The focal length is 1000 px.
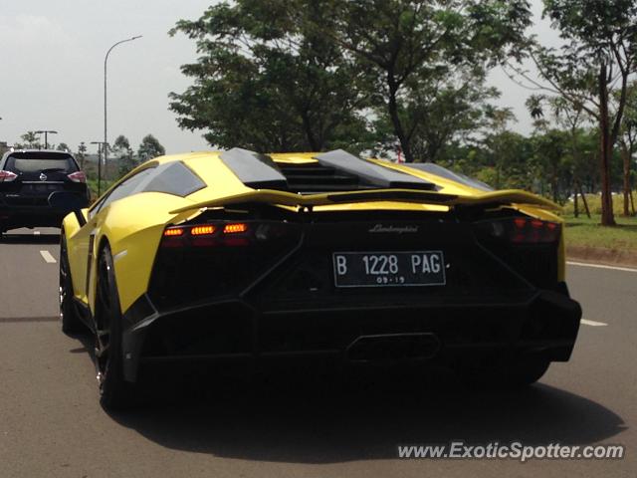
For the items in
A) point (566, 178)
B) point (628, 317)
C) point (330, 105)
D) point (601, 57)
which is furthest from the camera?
point (566, 178)

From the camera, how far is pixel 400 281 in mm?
4207

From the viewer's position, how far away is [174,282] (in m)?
4.10

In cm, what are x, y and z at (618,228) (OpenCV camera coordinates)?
(679, -24, 2270)

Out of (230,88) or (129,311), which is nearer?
(129,311)

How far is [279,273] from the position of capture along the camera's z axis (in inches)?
160

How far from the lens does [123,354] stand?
14.0ft

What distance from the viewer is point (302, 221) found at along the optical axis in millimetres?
4145

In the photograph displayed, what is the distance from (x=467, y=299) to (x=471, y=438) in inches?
22.7

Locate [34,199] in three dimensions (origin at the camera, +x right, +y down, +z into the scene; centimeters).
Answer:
(-490, -68, 1728)

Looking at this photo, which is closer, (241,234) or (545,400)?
(241,234)

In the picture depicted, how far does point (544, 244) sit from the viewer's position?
4.48 meters

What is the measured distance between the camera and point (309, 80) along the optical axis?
37.8 metres

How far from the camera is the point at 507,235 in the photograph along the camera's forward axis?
4363 millimetres

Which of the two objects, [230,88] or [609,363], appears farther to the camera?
[230,88]

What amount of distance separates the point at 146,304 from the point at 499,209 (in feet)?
5.29

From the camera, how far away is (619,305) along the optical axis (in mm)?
8961

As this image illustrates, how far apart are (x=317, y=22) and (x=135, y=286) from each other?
28888 mm

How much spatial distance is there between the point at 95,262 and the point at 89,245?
19.7 inches

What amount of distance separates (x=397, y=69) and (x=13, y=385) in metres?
29.5

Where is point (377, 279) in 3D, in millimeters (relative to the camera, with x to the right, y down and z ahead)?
(247, 168, 4176)

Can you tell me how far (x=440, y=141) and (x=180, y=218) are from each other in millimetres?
46763

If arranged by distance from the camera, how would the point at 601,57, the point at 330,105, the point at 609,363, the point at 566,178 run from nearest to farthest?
the point at 609,363 → the point at 601,57 → the point at 330,105 → the point at 566,178
